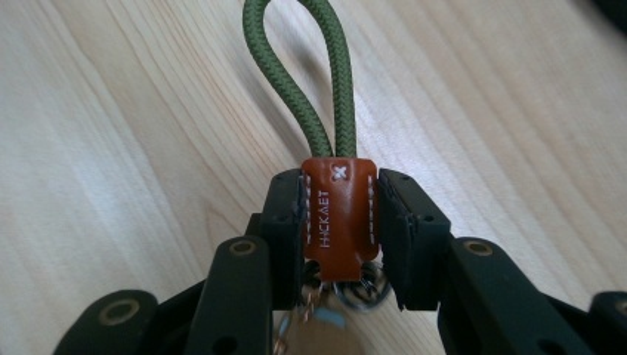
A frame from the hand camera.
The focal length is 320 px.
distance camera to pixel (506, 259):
7 cm.
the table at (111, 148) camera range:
13 cm.
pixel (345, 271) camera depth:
9 cm.
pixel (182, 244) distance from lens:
13 cm.
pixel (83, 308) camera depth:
13 cm.
